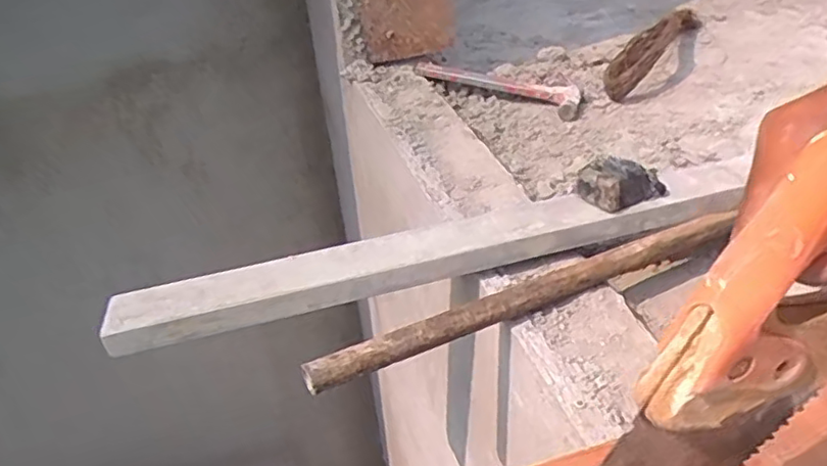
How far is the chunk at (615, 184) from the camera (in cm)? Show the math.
Edge pixels: (577, 195), (654, 169)
Physical size ~ 8.7 cm
Apparent size = sqrt((654 - 577)**2 + (195 - 169)**2) = 81 px
Focal length ~ 640 px
Distance from the camera = focal length * physical size / apparent size = 640 * 8.7 / 81 = 68.7 cm
